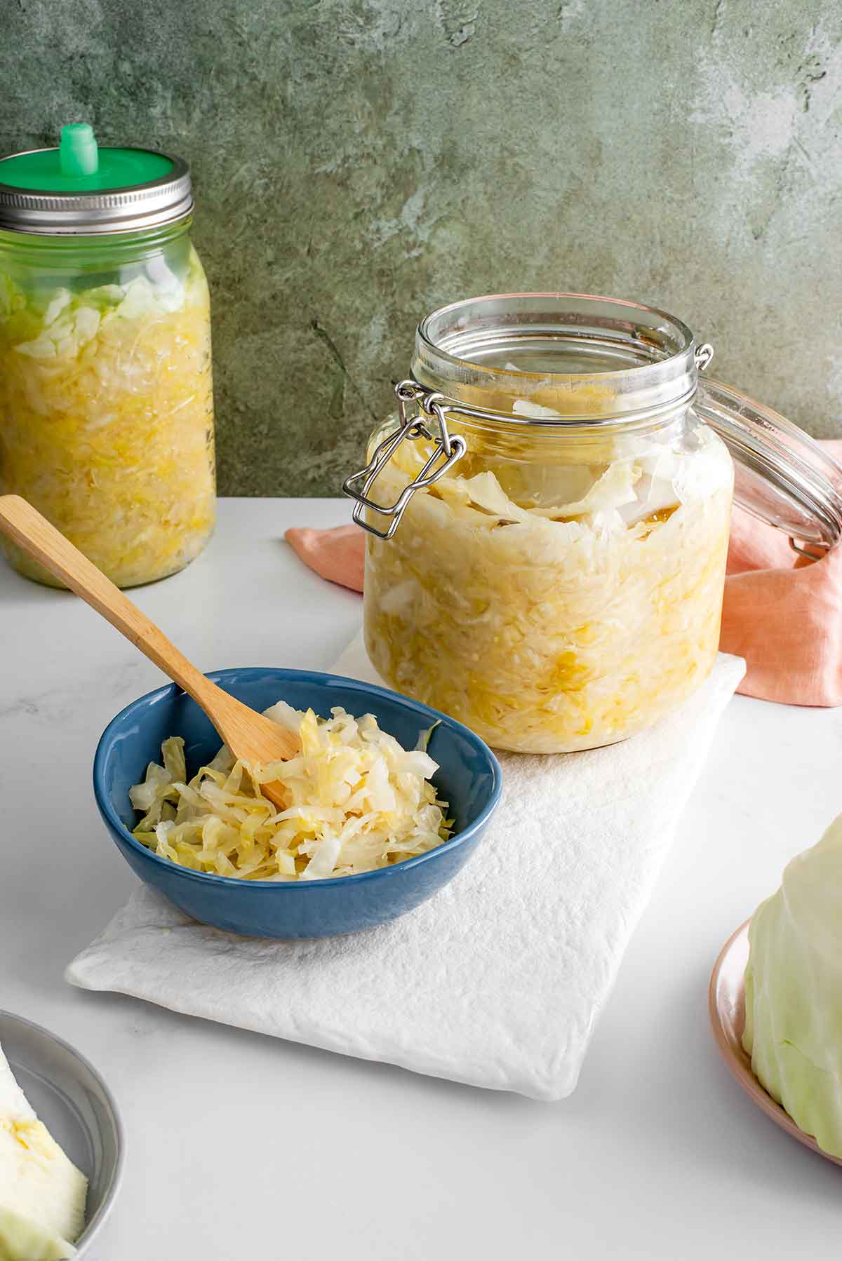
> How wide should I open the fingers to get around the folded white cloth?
16.7 cm
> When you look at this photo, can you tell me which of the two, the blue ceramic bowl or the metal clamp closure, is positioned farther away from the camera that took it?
the metal clamp closure
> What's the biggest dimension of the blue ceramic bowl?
14.1 cm
